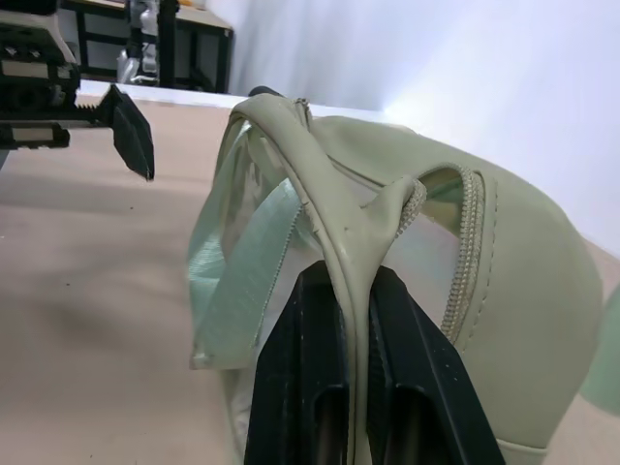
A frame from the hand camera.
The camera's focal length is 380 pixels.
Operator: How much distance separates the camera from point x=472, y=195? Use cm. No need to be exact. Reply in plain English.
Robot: In this image, the depth of point x=472, y=195 is roughly 10 centimetres.
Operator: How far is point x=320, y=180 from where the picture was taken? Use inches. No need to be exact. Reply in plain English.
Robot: The camera sees point x=320, y=180 at a depth of 4 inches.
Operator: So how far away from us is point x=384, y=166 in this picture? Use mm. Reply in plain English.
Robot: The distance from the camera to point x=384, y=166 is 135 millimetres.
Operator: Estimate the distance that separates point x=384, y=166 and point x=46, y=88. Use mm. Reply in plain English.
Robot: The segment joining point x=384, y=166 and point x=46, y=88 has a length of 183 millimetres.
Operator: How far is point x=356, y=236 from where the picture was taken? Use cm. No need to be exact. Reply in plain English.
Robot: In this image, the depth of point x=356, y=236 is roughly 8 centimetres.
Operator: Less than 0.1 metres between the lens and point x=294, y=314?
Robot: Yes
